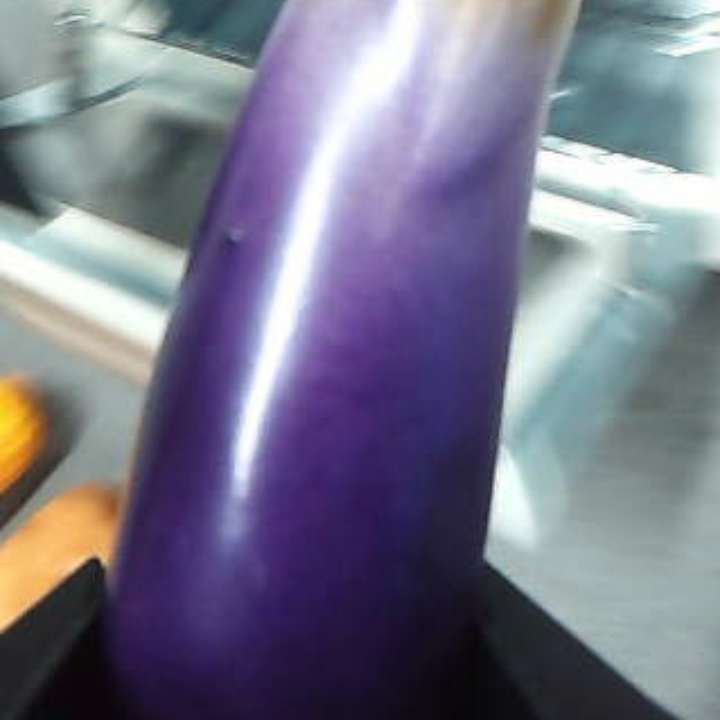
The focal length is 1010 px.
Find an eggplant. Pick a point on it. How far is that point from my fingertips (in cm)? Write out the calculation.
Where the fingertips would meet: at (278, 586), depth ≈ 12.3 cm
Eggplant: at (355, 321), depth ≈ 8.7 cm
Forward = object depth - fingertip depth = 8.7 - 12.3 = -3.6 cm
Right of the fingertips ≈ 0.6 cm
Down from the fingertips ≈ -3.1 cm
Straight-line distance = √(forward² + right² + down²) = √((-3.6)² + 0.6² + (-3.1)²) = 4.8 cm
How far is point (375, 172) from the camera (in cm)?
8.8
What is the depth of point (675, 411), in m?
0.371
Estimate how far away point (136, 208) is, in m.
0.489
